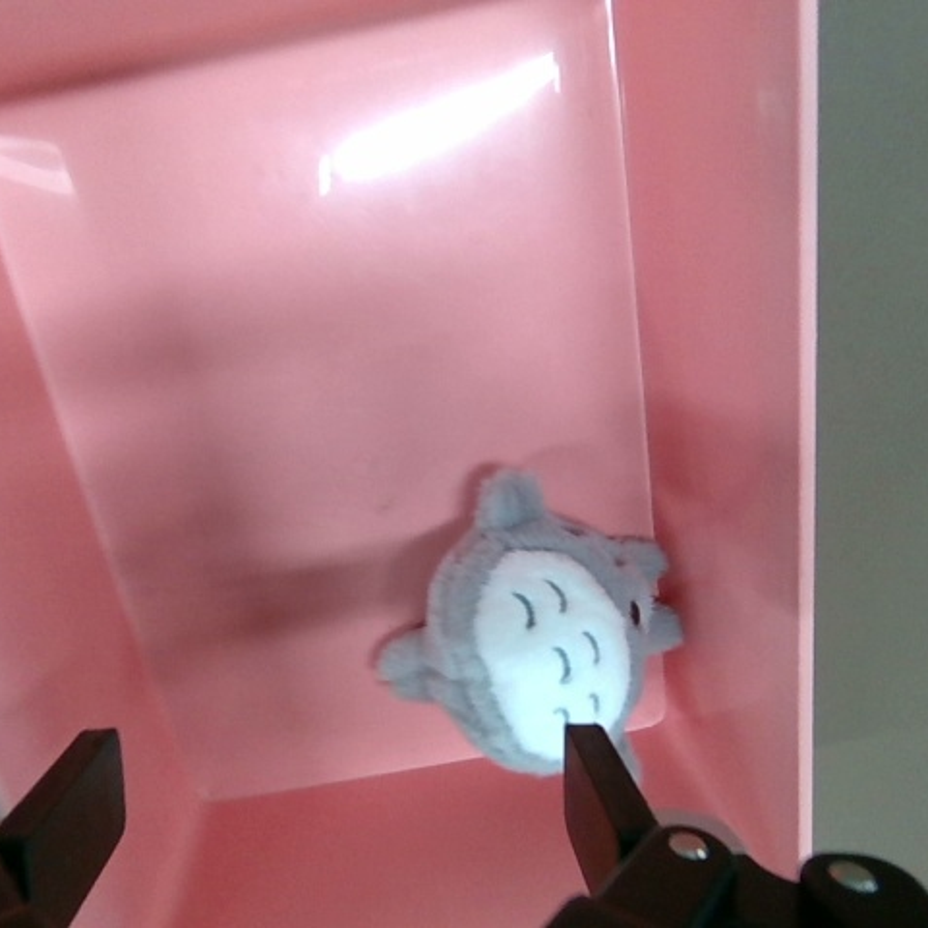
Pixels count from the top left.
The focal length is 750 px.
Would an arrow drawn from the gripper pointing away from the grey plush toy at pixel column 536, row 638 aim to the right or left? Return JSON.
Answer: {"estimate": "left"}
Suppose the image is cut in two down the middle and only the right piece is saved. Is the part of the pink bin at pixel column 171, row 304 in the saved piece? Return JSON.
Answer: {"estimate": "no"}
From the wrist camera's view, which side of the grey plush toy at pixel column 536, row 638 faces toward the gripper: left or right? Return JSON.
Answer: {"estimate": "left"}
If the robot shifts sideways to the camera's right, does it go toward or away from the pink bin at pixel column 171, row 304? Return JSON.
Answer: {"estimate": "away from"}
